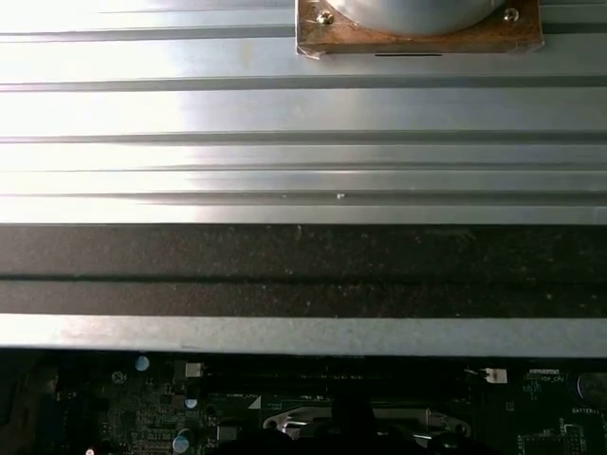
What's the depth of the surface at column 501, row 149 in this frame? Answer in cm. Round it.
24 cm

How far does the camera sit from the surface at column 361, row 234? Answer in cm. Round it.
5 cm

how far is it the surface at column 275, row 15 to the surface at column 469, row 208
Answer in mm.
187 mm

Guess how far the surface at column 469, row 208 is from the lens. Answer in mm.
233 mm

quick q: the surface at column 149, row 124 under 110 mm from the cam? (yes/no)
No

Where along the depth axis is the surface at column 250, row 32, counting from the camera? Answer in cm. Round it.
26 cm

